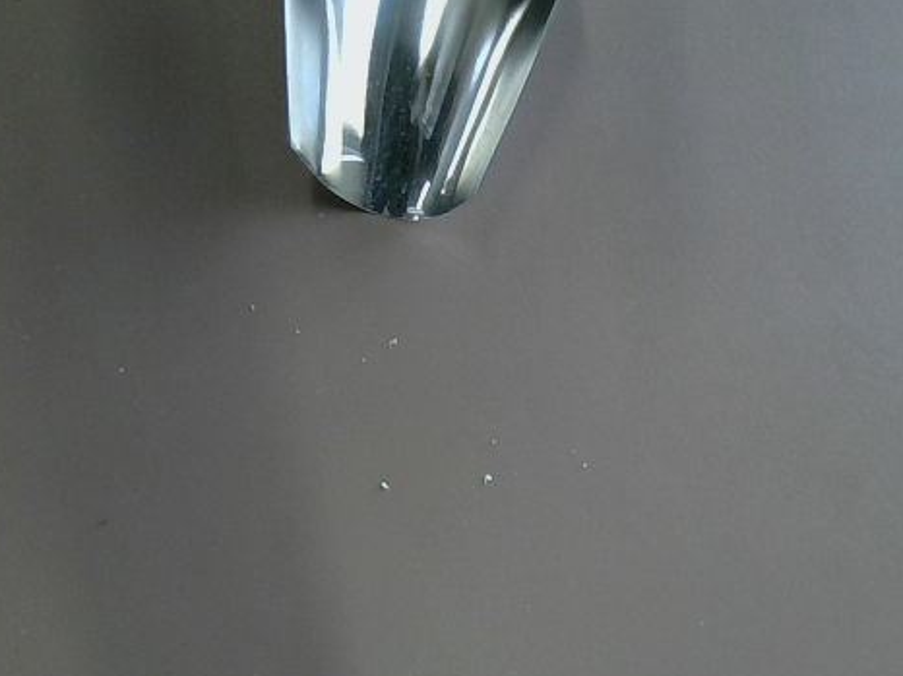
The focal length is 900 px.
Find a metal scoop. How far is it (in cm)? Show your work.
Pixel: (419, 76)
Edge pixels: (287, 90), (522, 90)
Apparent span = 522 - 287 = 235 px
Real span: about 8.0 cm
Depth = focal length * real span / apparent span = 900 * 8.0 / 235 = 30.6 cm
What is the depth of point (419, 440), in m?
0.34
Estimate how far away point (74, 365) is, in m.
0.33
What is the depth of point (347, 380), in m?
0.34
